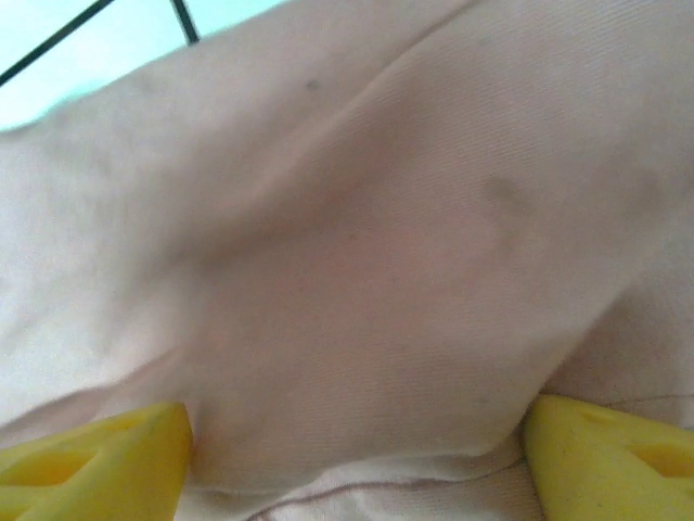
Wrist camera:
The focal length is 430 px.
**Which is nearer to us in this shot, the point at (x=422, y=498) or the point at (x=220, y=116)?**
point at (x=422, y=498)

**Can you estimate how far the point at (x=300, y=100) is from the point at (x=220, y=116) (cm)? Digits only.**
2.3

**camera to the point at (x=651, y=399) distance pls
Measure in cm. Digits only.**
8.6

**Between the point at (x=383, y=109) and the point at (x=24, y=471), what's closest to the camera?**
point at (x=24, y=471)

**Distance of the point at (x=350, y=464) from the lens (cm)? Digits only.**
9.6

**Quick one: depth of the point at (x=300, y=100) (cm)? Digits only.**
11.1

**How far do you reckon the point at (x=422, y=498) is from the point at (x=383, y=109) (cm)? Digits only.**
9.0

